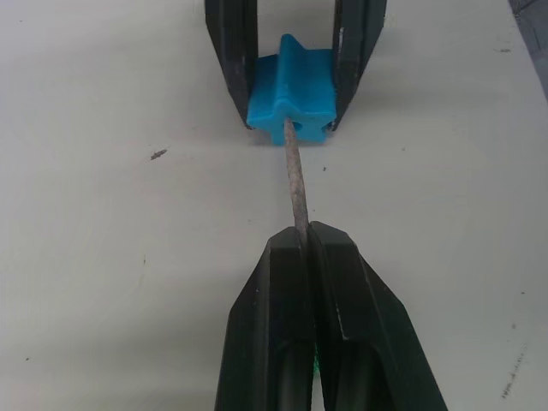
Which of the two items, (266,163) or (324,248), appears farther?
(266,163)

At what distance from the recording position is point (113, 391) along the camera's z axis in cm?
11.2

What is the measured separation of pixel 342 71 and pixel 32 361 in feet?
0.491

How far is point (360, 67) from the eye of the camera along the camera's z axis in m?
0.116

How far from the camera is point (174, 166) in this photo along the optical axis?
142 millimetres

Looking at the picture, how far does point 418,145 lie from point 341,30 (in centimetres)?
5.6

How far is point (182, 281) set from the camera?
0.124 metres

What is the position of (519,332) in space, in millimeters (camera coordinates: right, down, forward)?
(81, 42, 110)

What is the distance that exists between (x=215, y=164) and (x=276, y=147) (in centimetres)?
2.6

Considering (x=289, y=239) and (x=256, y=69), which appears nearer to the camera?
(x=289, y=239)

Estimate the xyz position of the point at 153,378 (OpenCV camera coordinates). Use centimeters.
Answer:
(-4.0, 5.8, 11.2)

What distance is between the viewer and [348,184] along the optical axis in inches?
5.21

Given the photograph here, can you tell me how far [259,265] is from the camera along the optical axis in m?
0.077

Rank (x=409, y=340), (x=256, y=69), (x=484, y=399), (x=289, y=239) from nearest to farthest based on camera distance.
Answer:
(x=409, y=340) < (x=289, y=239) < (x=484, y=399) < (x=256, y=69)

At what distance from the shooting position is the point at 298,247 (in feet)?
0.250

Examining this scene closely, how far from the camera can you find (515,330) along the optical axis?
0.110m

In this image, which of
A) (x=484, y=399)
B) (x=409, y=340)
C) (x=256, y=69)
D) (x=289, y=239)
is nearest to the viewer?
(x=409, y=340)

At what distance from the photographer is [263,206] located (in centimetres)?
13.2

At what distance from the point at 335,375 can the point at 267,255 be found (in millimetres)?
28

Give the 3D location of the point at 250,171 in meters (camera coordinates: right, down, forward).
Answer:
(-0.010, -0.014, 0.138)

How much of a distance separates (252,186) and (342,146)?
40 millimetres

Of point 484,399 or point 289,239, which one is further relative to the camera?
point 484,399
